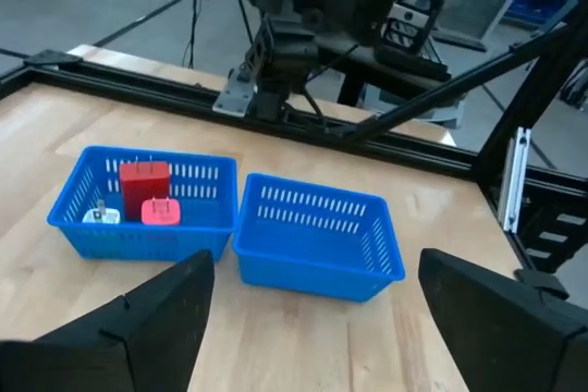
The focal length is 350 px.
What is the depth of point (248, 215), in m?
0.366
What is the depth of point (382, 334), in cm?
32.1
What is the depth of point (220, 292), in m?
0.321
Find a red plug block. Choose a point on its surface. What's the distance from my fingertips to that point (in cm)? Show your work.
Where the fingertips would meet: at (315, 261), depth ≈ 11.0 cm
Red plug block: at (145, 175), depth ≈ 33.4 cm
Ahead = object depth - fingertip depth = 33.4 - 11.0 = 22.4 cm
Right of the fingertips ≈ -14.0 cm
Down from the fingertips ≈ -4.2 cm
Straight-line distance = sqrt(ahead^2 + right^2 + down^2) = sqrt(22.4^2 + (-14.0)^2 + (-4.2)^2) = 26.7 cm
